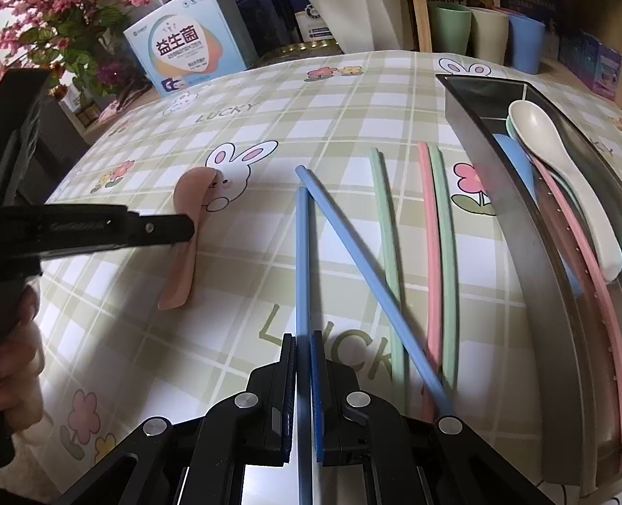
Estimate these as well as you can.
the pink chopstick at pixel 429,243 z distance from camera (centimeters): 15
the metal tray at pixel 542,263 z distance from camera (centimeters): 9
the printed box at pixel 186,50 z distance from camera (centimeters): 49
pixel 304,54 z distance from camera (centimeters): 52
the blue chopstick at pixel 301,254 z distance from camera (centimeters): 16
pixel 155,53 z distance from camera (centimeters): 50
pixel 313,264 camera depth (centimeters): 16
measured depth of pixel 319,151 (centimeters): 22
